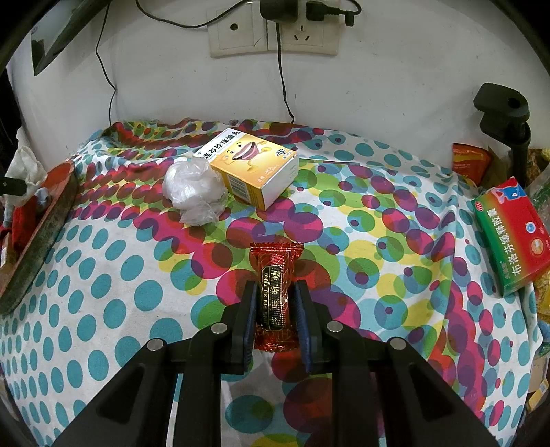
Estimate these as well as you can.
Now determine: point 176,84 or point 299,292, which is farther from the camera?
point 176,84
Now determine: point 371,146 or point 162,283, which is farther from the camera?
point 371,146
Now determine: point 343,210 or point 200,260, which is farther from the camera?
point 343,210
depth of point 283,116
26.6 cm
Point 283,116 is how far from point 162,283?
25.8 cm
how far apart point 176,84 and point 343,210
32.5 cm
